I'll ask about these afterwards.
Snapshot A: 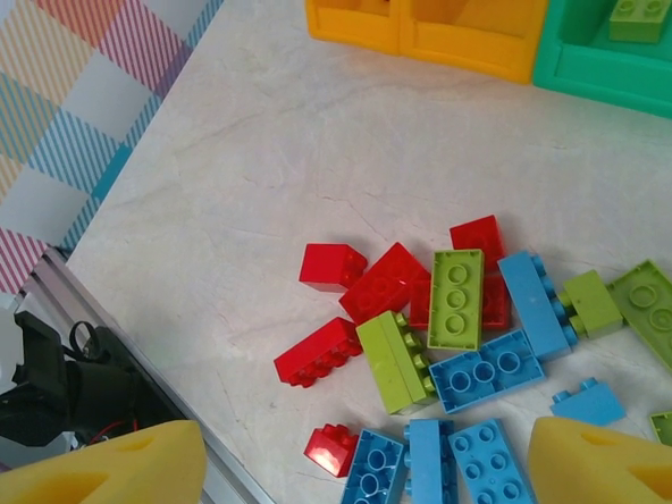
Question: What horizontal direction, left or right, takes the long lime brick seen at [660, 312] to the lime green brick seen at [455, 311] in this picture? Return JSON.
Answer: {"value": "left"}

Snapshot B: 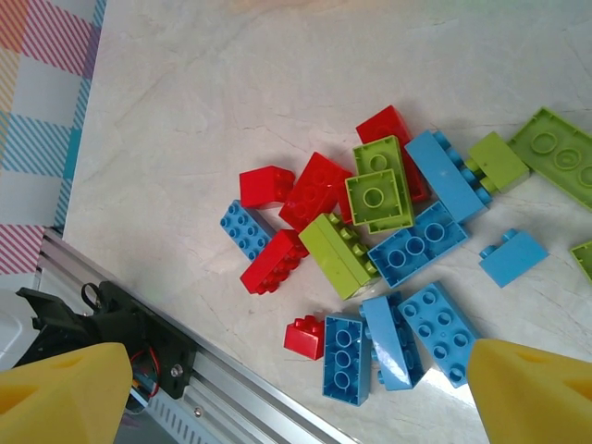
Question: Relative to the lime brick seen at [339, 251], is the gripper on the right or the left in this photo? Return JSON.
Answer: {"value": "left"}

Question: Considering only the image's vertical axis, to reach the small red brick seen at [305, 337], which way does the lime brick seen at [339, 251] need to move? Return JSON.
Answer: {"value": "down"}

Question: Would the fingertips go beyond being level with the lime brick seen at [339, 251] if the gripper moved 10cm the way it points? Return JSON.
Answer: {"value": false}

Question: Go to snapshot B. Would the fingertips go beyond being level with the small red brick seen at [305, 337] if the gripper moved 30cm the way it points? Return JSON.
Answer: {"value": true}

